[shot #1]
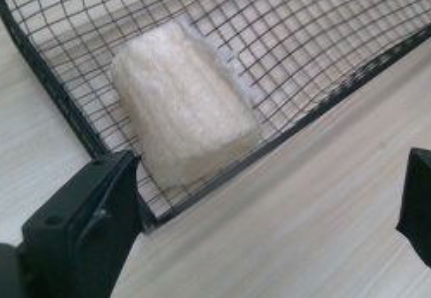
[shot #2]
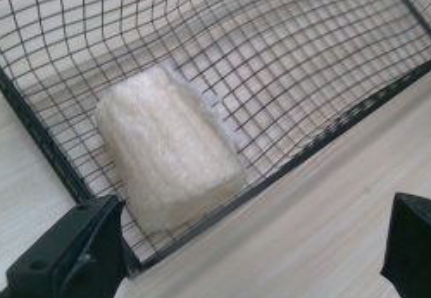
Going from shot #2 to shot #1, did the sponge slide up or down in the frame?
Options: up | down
up
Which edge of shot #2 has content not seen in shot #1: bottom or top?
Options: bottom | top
top
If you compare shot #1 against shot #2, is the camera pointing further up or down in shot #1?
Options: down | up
down
